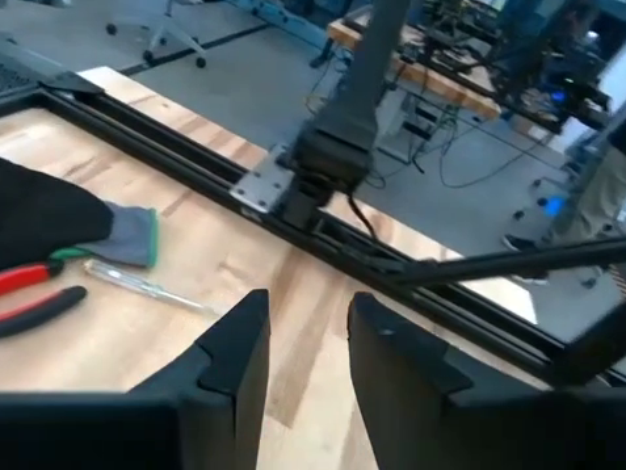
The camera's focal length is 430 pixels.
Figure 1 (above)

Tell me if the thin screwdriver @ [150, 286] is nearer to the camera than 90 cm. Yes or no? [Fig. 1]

Yes.

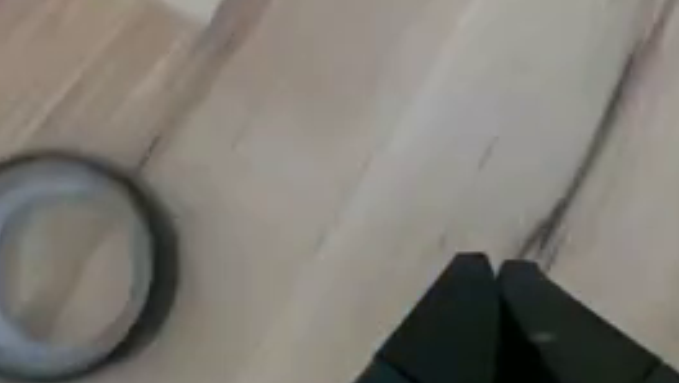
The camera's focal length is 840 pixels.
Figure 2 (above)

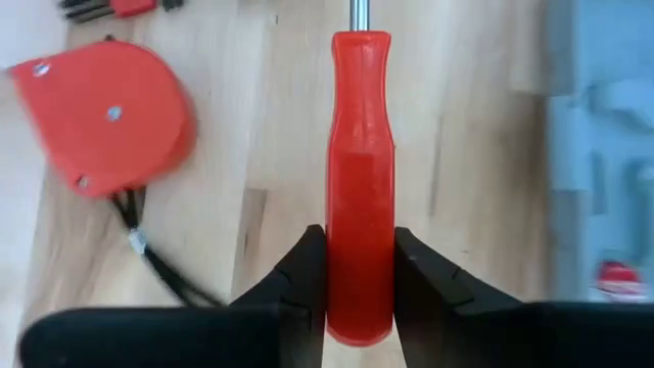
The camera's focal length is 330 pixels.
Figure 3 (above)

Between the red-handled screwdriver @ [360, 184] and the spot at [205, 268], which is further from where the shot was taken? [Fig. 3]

The spot at [205, 268].

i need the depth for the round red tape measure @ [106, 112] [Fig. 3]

~13.5 cm.

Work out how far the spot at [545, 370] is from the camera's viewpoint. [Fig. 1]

~52.8 cm.

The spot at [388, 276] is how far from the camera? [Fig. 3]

~8.9 cm.

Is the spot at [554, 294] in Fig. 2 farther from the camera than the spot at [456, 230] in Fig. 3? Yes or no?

No.

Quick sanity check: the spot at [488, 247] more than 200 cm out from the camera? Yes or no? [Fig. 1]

Yes.

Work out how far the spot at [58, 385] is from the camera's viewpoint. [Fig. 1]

~28.7 cm.

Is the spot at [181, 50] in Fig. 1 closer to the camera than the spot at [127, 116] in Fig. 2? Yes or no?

No.

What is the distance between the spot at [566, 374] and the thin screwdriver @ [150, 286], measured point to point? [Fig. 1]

~48.2 cm.

